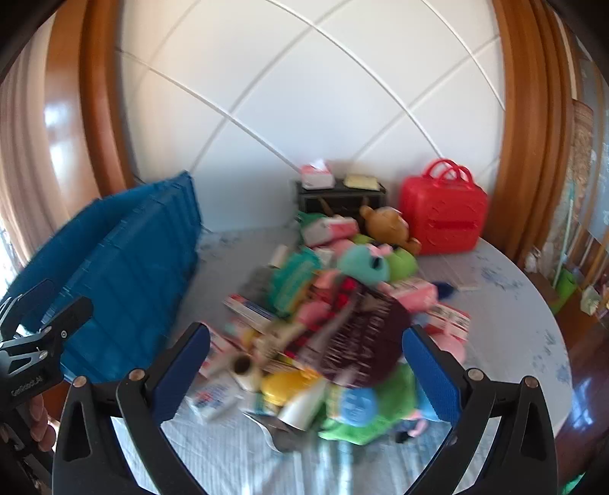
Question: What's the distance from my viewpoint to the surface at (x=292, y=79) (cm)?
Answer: About 58.3 centimeters

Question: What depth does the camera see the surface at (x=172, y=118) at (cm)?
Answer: About 62.7 centimeters

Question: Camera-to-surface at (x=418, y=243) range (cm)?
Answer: About 60.7 centimeters

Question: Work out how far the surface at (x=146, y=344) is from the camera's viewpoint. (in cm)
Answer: About 32.2 centimeters

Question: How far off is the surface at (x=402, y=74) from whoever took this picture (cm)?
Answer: About 54.9 centimeters

